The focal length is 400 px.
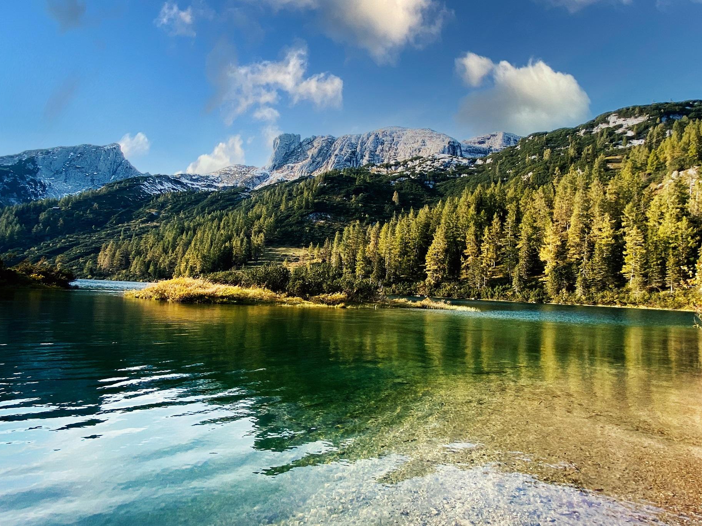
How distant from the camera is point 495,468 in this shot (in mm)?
7626

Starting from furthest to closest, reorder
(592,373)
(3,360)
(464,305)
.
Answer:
(464,305) → (592,373) → (3,360)

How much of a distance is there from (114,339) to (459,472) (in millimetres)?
19118

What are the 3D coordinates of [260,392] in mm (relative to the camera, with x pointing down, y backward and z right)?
(3943, -12078, -2776)

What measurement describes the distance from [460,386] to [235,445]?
869 cm

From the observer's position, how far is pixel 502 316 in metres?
48.2

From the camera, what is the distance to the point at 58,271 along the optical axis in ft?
223

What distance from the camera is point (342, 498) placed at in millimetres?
6132

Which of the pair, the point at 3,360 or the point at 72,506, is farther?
the point at 3,360

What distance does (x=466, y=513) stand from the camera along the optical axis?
5.93m

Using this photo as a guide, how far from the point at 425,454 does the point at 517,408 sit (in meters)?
4.97

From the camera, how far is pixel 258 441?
328 inches

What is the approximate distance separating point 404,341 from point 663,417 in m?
14.7

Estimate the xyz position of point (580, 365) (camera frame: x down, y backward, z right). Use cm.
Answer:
(468, -1900, 1029)

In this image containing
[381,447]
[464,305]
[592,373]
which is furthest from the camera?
[464,305]

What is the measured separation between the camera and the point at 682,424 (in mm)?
10821

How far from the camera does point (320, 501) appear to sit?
6009 millimetres

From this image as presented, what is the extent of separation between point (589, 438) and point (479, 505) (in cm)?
480

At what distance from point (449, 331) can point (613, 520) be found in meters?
25.9

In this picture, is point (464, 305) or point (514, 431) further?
point (464, 305)

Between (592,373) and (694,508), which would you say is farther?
(592,373)

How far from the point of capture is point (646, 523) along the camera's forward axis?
590cm

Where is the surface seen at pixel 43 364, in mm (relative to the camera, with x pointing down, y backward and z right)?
(3647, -13801, -11026)
